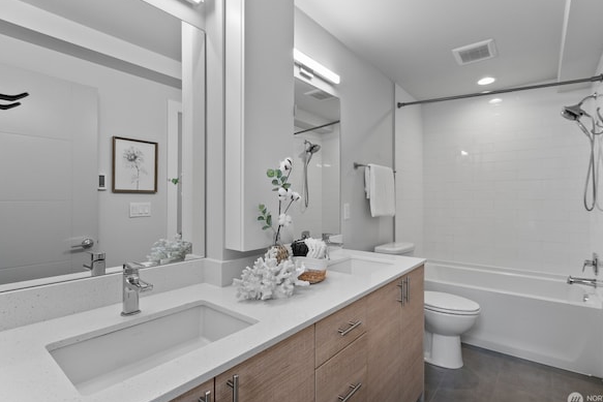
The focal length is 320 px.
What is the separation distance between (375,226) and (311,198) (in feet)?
3.35

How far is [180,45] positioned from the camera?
1.39m

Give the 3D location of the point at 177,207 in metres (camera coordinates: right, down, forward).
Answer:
(-0.54, 0.03, 1.40)

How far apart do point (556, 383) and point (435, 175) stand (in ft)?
7.45

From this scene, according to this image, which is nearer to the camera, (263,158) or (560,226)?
(263,158)

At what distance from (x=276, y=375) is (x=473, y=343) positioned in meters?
2.42

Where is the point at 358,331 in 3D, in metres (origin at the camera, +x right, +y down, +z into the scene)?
(0.23, 0.52, 1.25)

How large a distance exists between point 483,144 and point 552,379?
2289mm

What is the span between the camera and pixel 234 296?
48.9 inches

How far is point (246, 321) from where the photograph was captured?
40.7 inches

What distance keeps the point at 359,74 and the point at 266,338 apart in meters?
2.34

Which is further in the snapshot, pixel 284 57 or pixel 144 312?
pixel 284 57

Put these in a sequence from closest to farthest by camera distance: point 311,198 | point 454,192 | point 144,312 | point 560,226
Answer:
point 144,312 → point 311,198 → point 560,226 → point 454,192

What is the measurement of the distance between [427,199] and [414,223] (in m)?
0.41

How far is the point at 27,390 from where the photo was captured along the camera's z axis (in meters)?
0.66

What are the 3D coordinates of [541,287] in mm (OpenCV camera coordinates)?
(2265, 819, 2901)

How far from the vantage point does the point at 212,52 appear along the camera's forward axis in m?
1.43

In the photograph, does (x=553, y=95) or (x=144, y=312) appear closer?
(x=144, y=312)

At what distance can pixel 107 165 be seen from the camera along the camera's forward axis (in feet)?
3.92

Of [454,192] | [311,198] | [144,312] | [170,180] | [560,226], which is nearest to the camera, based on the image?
[144,312]

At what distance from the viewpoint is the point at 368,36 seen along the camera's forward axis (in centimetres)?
234

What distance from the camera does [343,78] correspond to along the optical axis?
2429 millimetres

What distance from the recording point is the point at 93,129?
1157 millimetres
